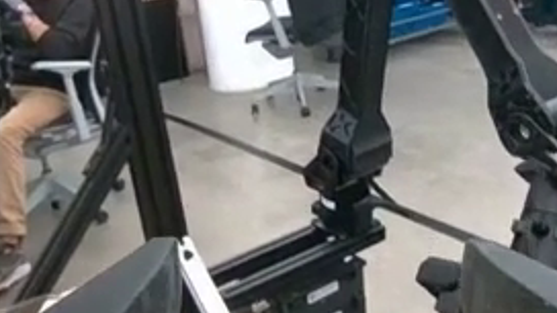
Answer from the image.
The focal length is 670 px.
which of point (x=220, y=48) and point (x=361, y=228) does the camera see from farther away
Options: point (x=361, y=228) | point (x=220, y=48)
point (x=220, y=48)
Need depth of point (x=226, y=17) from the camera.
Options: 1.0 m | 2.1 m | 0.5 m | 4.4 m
4.4 m
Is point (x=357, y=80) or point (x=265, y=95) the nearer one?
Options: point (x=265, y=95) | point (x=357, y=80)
point (x=357, y=80)
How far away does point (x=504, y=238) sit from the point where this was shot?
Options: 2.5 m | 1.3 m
2.5 m
